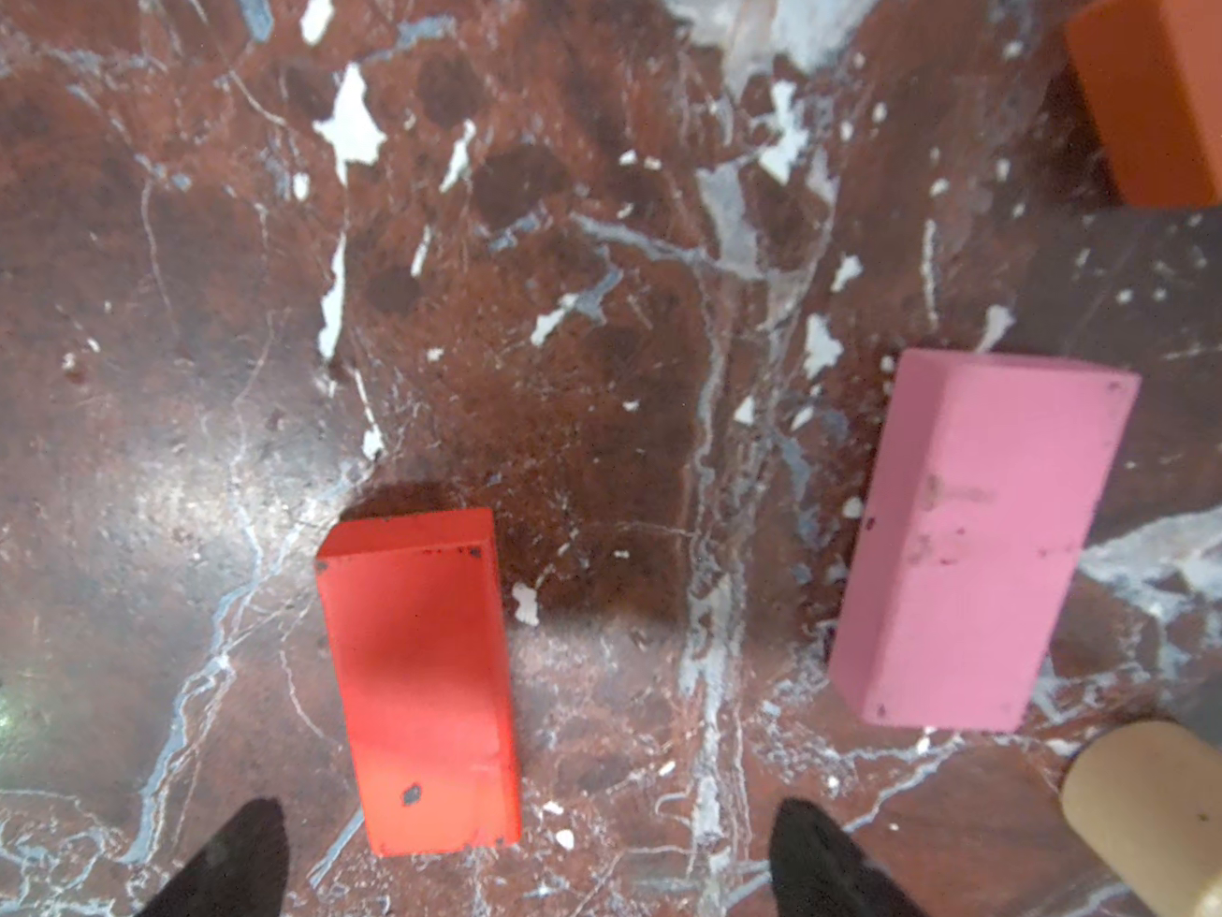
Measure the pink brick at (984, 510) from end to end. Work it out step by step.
Actual size ~ 6.1 cm
Edges: (932, 725), (1023, 356)
Apparent size = sqrt((1023 - 932)**2 + (725 - 356)**2) = 380 px
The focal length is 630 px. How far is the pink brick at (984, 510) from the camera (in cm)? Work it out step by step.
Depth = focal length * actual size / apparent size = 630 * 6.1 / 380 = 10.1 cm
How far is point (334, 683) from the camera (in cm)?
12.8
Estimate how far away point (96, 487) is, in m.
0.115
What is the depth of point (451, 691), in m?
0.111
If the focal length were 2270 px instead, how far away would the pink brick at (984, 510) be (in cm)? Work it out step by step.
Depth = focal length * actual size / apparent size = 2270 * 6.1 / 380 = 36.4 cm
